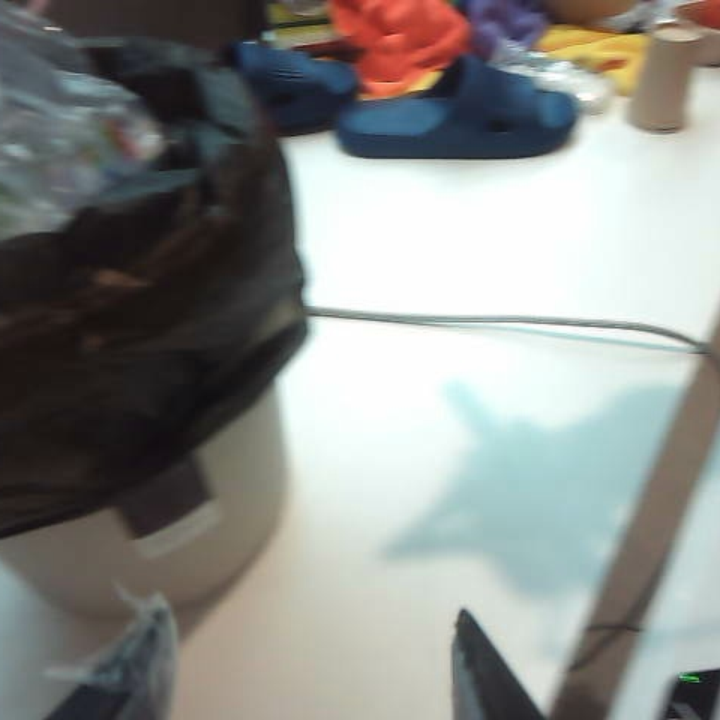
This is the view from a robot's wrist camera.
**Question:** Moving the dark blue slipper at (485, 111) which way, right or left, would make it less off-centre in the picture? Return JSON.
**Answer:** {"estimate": "left"}

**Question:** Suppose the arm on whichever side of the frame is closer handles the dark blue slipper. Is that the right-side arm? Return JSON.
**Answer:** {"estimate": "yes"}

